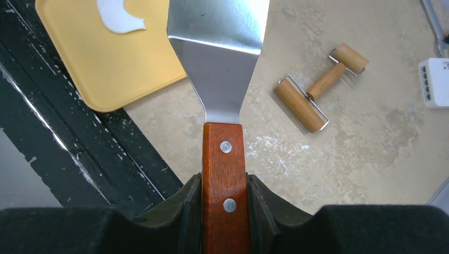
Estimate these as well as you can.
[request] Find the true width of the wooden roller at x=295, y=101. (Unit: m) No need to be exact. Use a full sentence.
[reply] The wooden roller at x=295, y=101 measures 0.03 m across.
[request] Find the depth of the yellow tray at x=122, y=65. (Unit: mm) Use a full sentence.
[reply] The yellow tray at x=122, y=65 lies at roughly 373 mm from the camera.
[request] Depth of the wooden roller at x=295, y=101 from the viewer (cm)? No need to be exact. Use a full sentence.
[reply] Looking through the camera, the wooden roller at x=295, y=101 is about 39 cm away.
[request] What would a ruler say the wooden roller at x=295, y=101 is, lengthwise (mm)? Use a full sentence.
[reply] The length of the wooden roller at x=295, y=101 is about 103 mm.
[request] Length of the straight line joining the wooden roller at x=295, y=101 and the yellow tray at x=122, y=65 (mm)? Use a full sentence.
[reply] The estimated distance from the yellow tray at x=122, y=65 to the wooden roller at x=295, y=101 is 293 mm.
